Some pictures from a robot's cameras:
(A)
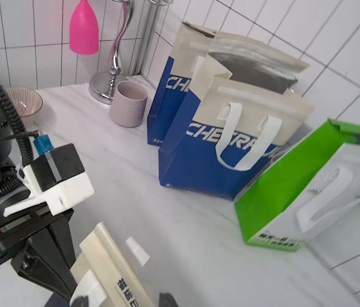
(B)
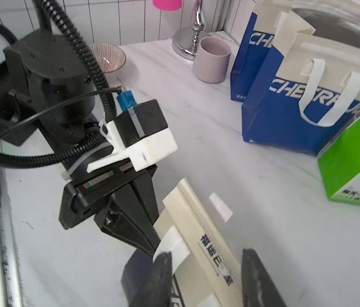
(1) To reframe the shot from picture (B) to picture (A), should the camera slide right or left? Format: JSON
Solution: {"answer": "right"}
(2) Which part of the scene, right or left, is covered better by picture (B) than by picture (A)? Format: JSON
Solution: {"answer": "left"}
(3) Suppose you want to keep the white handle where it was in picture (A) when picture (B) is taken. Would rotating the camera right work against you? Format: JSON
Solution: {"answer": "no"}
